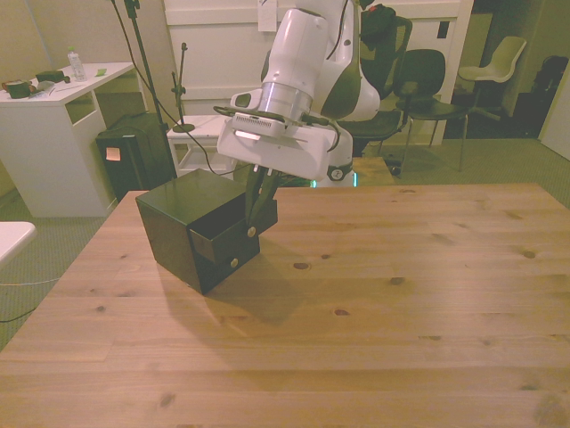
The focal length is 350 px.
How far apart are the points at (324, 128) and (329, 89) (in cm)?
11.7
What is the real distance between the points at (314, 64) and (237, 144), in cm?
17.6
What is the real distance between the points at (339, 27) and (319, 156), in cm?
33.2
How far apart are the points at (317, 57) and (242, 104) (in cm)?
13.7
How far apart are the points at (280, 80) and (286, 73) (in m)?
0.01
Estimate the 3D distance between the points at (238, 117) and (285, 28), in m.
0.15
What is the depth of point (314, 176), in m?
0.52
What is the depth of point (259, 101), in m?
0.54
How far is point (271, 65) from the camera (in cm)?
54.3
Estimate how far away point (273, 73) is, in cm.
53.4
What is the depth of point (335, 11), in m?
0.68
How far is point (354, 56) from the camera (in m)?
0.65
